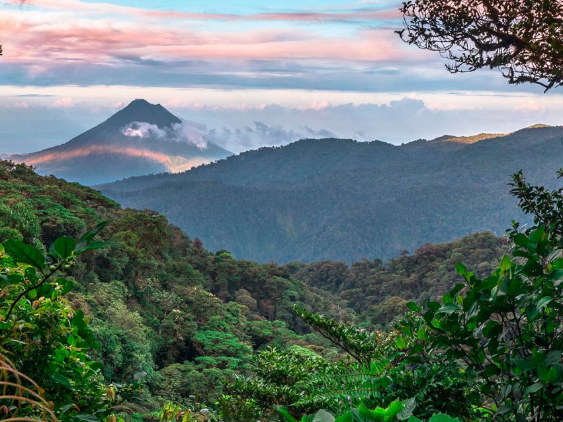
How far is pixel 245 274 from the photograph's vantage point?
25602 millimetres

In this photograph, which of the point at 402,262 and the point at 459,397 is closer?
the point at 459,397

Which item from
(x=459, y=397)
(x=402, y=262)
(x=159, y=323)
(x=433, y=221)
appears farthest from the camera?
(x=433, y=221)

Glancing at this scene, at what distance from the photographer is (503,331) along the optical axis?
207 centimetres

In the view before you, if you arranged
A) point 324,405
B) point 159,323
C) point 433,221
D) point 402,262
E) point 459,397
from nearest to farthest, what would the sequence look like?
point 459,397, point 324,405, point 159,323, point 402,262, point 433,221

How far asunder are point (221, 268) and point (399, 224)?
4777cm

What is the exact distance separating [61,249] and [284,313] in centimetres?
2355

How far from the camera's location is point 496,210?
67316mm

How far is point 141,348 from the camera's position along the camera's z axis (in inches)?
490

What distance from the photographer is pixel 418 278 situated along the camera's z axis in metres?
29.0

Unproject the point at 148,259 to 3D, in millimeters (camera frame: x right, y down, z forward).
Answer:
(-4287, 1565, 18862)

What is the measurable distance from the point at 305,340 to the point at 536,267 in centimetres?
1679

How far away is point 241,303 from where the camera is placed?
22460 millimetres

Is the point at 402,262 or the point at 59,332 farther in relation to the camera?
the point at 402,262

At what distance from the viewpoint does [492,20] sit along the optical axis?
15.4 feet

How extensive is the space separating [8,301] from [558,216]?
3.14 m

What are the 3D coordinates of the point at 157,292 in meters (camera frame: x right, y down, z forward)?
(-3.71, 2.41, 17.46)

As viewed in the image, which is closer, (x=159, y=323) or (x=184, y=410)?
(x=184, y=410)

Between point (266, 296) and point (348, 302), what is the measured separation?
19.0 feet

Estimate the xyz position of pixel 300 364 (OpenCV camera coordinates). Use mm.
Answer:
(197, 1615, 6223)

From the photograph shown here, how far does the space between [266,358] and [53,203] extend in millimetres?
13680

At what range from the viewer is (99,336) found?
10243mm

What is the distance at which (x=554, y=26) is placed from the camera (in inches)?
153
